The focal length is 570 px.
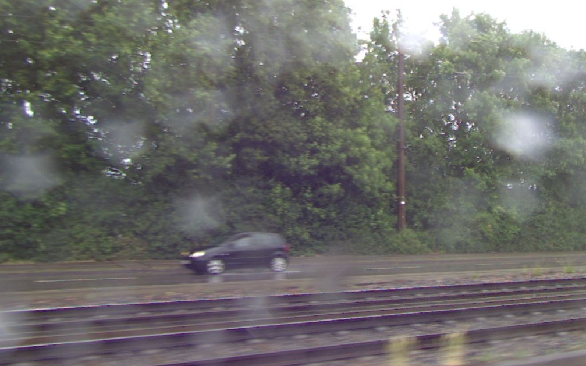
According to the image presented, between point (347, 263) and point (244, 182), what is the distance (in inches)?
276

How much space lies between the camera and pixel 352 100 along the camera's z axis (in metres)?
30.8

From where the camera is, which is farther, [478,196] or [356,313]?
[478,196]

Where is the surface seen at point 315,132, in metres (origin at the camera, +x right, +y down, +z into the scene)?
(1.13, -2.41, 29.09)

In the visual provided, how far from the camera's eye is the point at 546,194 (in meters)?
38.0

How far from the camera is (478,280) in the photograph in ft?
44.7

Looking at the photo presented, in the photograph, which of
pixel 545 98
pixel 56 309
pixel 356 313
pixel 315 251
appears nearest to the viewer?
pixel 356 313

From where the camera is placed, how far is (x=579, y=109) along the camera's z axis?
40.1m

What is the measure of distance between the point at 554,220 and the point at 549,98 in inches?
313

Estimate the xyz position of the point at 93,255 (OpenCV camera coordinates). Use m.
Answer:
(-8.30, 2.93, 24.08)

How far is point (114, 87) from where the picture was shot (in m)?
23.2

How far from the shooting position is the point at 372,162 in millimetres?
29065

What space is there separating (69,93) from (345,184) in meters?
14.3

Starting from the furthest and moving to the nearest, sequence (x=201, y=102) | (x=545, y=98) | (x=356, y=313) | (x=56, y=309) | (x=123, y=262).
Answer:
(x=545, y=98) → (x=201, y=102) → (x=123, y=262) → (x=56, y=309) → (x=356, y=313)

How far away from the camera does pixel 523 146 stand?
1568 inches

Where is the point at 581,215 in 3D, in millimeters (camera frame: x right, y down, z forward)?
(20005, 2175, 39175)

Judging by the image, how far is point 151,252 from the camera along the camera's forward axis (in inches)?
990

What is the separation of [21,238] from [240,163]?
10.1 metres

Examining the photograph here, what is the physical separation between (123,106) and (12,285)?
8139 mm

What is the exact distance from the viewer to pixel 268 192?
27858mm

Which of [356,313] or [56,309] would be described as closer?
[356,313]

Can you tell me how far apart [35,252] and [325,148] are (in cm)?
1369
